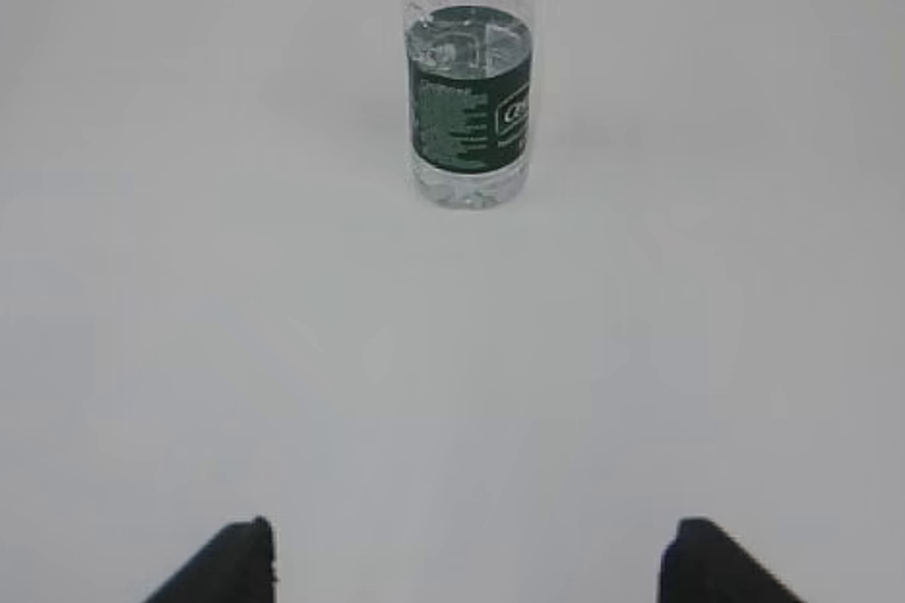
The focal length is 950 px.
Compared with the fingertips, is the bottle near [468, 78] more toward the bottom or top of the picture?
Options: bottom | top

top

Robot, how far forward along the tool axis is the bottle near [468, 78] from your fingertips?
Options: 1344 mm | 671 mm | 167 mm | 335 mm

335 mm

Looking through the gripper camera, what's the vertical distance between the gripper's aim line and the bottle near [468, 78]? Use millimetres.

Up 9 mm

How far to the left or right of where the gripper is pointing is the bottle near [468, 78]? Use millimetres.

Right 9 mm

